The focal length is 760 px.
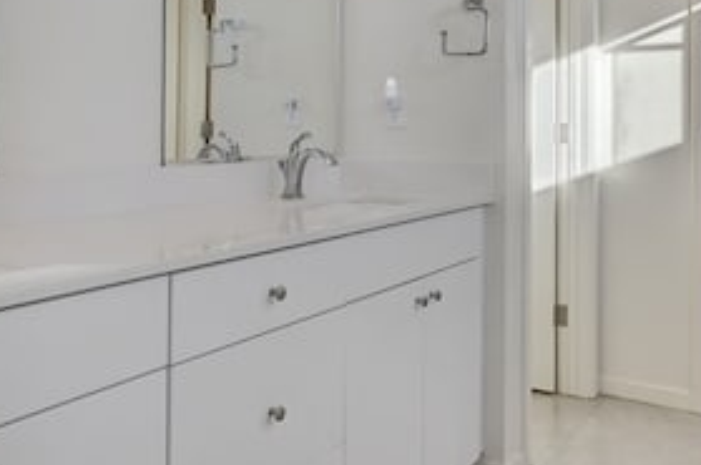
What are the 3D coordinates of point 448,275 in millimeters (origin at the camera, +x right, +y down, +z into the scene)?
(278, 113, 2214)

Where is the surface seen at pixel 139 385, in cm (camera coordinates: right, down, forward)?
(-34, 24, 125)

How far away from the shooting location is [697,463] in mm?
2711

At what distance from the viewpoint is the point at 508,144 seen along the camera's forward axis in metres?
2.40

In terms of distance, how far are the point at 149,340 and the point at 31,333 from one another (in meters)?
0.22

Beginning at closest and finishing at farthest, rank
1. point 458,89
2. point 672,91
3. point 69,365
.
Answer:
point 69,365
point 458,89
point 672,91

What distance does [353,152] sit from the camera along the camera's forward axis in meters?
2.65

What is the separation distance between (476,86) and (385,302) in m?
0.86

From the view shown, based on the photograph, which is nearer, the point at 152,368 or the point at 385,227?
the point at 152,368

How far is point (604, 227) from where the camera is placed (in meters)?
3.25

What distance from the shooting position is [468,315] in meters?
2.35

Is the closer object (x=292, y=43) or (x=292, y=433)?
(x=292, y=433)

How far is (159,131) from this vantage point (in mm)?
2015

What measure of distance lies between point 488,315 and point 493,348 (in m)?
0.10

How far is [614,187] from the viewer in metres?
3.21

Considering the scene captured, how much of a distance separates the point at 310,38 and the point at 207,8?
49 centimetres

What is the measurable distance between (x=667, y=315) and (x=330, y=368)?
1945 mm

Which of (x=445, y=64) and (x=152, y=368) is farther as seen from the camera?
(x=445, y=64)

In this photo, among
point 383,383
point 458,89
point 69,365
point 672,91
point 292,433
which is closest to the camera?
point 69,365

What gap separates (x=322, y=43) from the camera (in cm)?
258

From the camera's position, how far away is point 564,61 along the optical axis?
123 inches

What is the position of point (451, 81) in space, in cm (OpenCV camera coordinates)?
(33, -49, 244)

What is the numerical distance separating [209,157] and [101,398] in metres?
1.12
